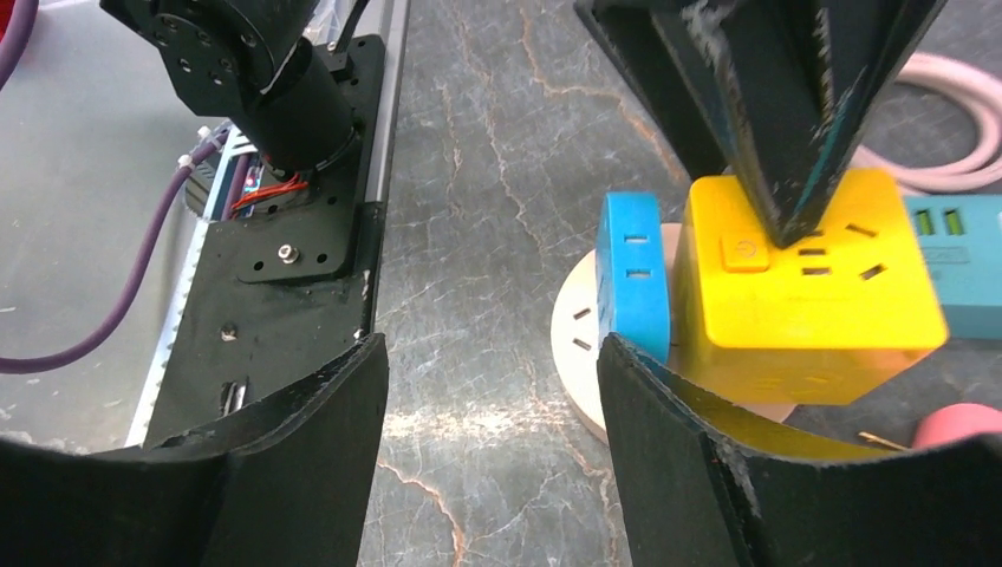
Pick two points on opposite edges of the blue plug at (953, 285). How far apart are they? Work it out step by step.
Physical span ≈ 5.6 cm
Opposite edges: (953, 196), (953, 336)
Apparent span = 336 - 196 = 140 px
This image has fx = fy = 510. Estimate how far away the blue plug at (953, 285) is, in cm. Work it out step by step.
Distance = focal length × physical span / apparent span = 510 × 5.6 / 140 = 20.4 cm
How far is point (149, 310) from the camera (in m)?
0.31
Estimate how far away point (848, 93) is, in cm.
12.2
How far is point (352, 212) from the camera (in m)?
0.30
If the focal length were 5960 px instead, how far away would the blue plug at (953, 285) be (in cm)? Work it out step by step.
Distance = focal length × physical span / apparent span = 5960 × 5.6 / 140 = 238.4 cm
